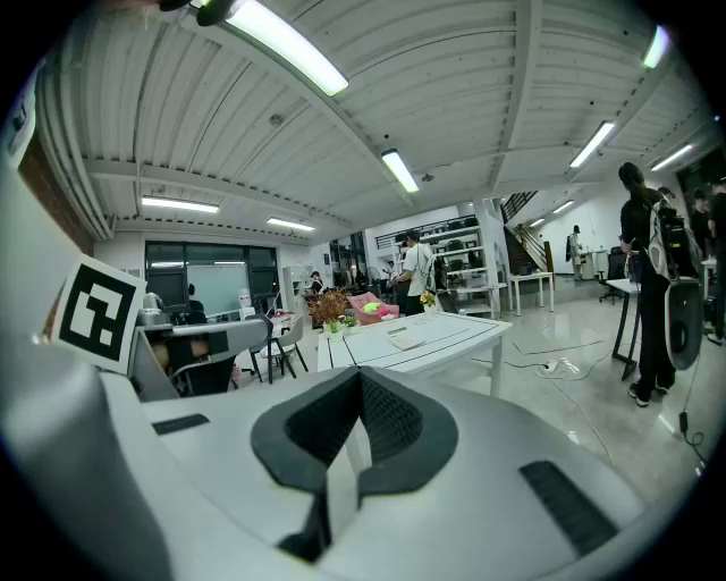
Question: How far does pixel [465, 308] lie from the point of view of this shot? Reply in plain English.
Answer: 3.38 meters from the camera.

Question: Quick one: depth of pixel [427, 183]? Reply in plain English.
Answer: The camera is 3.02 meters from pixel [427, 183].

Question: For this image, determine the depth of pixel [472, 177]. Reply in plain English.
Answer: Close to 2.77 meters.

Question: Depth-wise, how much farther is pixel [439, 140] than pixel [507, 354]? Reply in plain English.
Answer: by 0.24 meters

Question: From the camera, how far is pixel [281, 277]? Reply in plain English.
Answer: About 4.86 meters from the camera.

